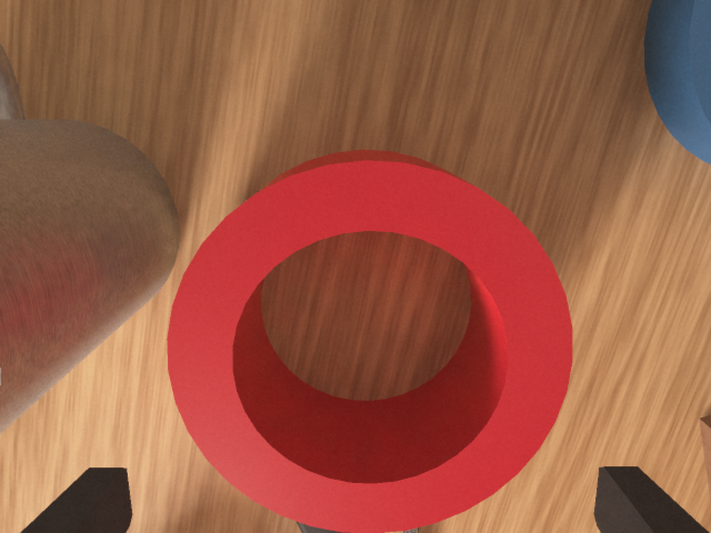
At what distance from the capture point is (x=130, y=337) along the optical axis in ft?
0.64

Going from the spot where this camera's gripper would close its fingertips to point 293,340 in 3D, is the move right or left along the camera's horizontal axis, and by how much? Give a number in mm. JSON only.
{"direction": "left", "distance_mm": 24}

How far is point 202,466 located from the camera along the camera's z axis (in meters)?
0.21

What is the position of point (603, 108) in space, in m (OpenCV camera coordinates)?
(0.082, -0.052, 0.175)

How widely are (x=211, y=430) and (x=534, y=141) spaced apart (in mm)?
137

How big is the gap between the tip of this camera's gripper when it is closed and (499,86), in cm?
13.1

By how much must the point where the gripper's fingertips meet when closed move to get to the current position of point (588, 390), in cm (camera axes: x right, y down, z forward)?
(8.7, 0.2, 9.6)

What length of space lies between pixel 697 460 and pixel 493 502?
0.08 m

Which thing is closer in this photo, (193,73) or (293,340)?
(193,73)

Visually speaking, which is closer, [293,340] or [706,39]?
[706,39]

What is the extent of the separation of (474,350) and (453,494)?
0.153ft

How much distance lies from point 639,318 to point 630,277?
0.02m

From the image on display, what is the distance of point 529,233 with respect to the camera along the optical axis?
0.450ft

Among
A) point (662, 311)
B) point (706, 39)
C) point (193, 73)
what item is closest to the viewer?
point (706, 39)

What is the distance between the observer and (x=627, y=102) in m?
0.17

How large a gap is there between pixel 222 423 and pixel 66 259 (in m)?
0.06

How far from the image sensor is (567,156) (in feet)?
0.59

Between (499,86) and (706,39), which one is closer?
(706,39)

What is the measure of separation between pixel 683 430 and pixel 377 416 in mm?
121

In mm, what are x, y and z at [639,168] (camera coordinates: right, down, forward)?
(96, -33, 180)

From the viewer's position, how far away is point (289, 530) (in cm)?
21.9

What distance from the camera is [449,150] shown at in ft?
0.59

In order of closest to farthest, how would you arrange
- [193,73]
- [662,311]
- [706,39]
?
1. [706,39]
2. [193,73]
3. [662,311]

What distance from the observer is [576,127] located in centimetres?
17.7

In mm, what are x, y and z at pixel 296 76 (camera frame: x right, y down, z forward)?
(-19, -61, 172)

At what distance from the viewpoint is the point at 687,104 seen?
0.16 meters
